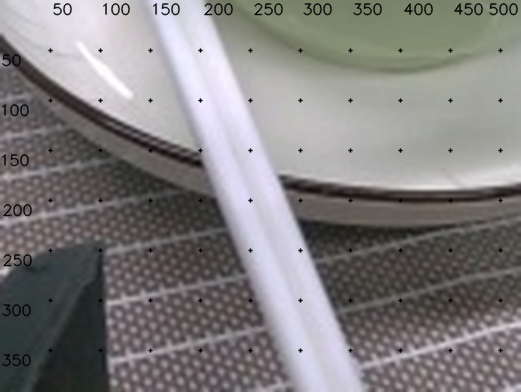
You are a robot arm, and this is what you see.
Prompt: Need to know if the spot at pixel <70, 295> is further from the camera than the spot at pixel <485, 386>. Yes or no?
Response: no

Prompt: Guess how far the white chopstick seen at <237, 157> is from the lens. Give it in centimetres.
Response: 13.1

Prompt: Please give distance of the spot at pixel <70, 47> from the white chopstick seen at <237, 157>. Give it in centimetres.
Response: 7.8

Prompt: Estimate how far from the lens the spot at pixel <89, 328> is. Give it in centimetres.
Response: 8.8

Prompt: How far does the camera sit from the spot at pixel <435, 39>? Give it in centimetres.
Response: 17.9

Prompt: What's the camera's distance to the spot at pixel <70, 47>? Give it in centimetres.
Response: 19.2

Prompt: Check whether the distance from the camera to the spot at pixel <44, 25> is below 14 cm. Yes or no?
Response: no

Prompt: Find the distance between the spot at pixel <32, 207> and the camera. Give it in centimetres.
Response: 17.1

